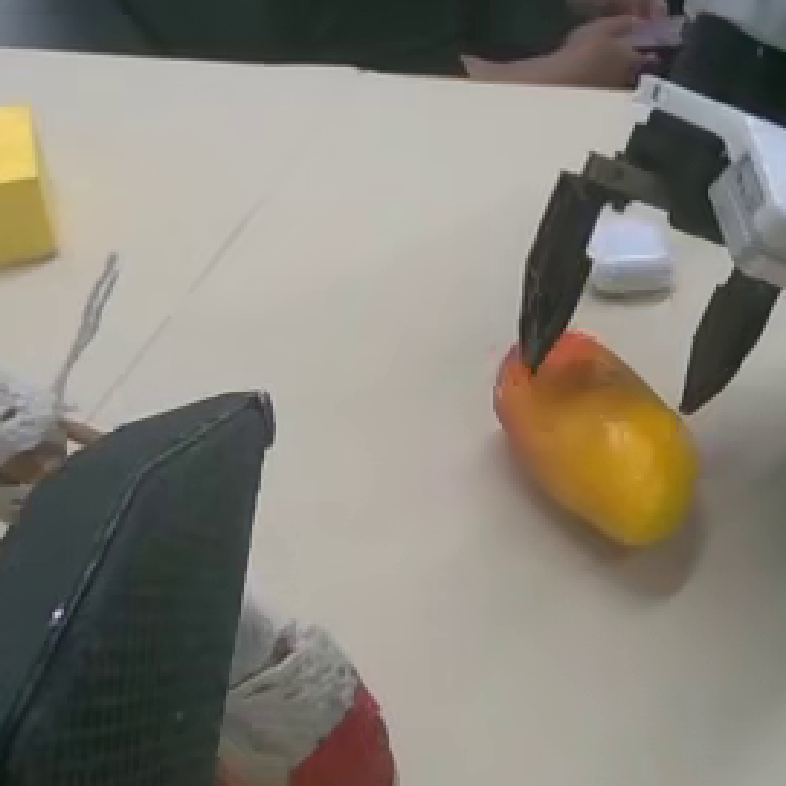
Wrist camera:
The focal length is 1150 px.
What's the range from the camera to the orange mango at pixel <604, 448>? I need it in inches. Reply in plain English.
The camera sees the orange mango at pixel <604, 448> at a depth of 15.9 in.
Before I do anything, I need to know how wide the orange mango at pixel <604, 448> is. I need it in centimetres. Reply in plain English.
The orange mango at pixel <604, 448> measures 5.4 cm across.
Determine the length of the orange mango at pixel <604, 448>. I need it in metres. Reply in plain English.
The span of the orange mango at pixel <604, 448> along its longest direction is 0.092 m.
